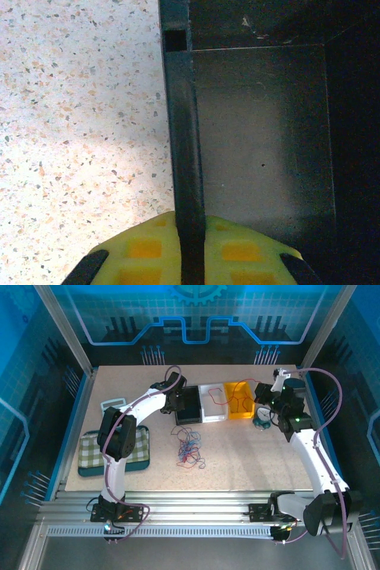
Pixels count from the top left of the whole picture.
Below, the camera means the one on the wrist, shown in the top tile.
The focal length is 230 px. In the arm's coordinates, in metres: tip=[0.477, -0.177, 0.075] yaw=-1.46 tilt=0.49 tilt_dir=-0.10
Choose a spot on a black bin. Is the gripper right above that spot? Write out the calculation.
Black bin: pixel (261, 149)
Where the gripper would land: (183, 195)
Offset right in the image: about 0.051 m
Offset up in the image: about 0.030 m
Image right, in the arm's axes = (cos(yaw), sin(yaw)) = (cos(-1.46), sin(-1.46)) = (0.111, -0.994)
Image up, in the arm's axes = (-sin(yaw), cos(yaw)) = (0.994, 0.111)
Move = offset right * image right + offset up * image up = 0.051 * (0.111, -0.994) + 0.030 * (0.994, 0.111) = (0.035, -0.047) m
New position = tip + move = (0.477, -0.177) + (0.035, -0.047) = (0.512, -0.224) m
Length of the move = sqrt(0.035^2 + (-0.047)^2) = 0.059 m
Lined up (within 0.02 m)? 0.059 >= 0.02, so no
